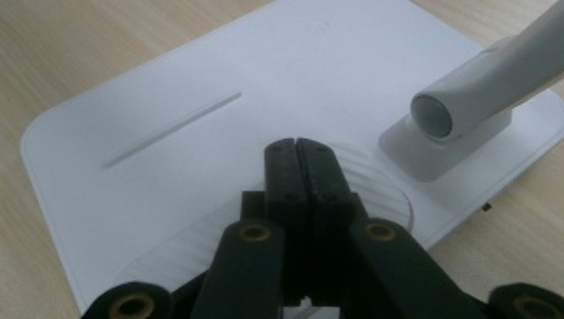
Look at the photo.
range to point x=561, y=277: 0.127 m
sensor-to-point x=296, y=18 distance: 0.173 m
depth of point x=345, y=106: 0.148 m
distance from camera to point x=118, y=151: 0.136 m
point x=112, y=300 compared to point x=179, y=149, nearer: point x=112, y=300
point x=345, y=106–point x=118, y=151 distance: 0.087 m
